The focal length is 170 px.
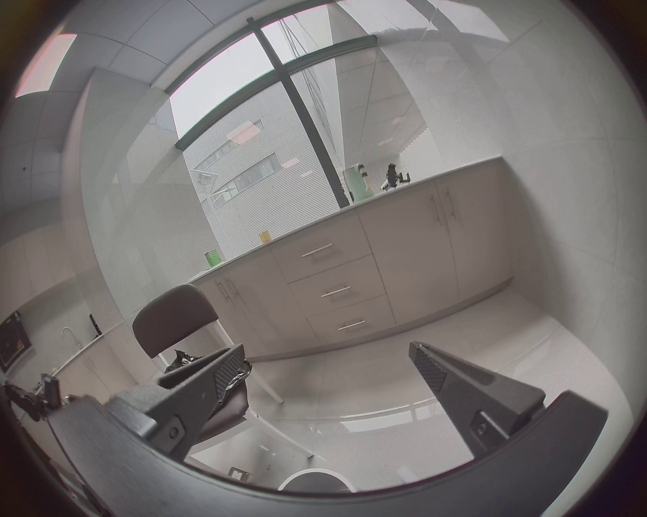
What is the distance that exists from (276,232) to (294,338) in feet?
2.76

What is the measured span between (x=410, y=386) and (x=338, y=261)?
67.0 cm

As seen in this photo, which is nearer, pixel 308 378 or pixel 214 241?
pixel 308 378

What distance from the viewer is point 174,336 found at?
544 millimetres

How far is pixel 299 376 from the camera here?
941mm

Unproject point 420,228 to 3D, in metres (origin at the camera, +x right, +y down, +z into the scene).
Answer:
(0.426, -0.137, 0.706)

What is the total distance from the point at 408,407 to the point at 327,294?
0.63m

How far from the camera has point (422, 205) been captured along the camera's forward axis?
0.67 meters

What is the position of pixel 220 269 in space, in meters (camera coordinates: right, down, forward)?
(-0.590, 0.060, 0.907)

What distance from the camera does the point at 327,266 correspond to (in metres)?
0.82

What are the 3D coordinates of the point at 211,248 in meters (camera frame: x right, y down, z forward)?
(-1.003, -0.096, 1.385)

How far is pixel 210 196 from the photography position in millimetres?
1380

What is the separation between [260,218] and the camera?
1387 mm

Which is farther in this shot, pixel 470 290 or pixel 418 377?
pixel 470 290

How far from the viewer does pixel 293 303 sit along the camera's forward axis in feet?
2.99

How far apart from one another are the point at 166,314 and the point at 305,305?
0.66 meters

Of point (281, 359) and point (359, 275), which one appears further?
point (281, 359)

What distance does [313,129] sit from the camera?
1.01 m

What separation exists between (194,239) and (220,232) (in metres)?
0.28

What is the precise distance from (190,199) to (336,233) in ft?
4.67

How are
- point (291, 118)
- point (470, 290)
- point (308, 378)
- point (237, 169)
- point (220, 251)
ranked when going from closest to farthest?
point (470, 290), point (308, 378), point (291, 118), point (237, 169), point (220, 251)

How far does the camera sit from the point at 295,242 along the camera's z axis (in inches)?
31.58

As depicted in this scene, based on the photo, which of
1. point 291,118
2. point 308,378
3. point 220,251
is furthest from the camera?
point 220,251
